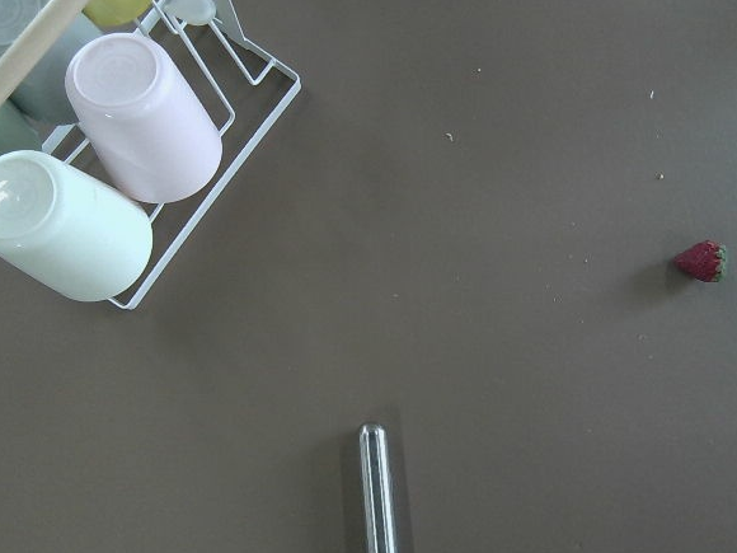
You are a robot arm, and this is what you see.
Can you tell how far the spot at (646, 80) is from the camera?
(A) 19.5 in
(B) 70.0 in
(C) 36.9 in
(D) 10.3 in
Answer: (A)
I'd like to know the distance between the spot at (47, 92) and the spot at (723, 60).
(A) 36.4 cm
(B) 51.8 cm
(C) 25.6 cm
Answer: (B)
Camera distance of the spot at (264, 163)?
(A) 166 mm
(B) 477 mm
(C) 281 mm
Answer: (B)
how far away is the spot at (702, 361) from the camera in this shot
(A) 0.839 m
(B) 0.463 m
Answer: (B)
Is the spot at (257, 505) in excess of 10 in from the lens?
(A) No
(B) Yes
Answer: (B)
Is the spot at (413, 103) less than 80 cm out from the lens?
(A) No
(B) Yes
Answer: (B)
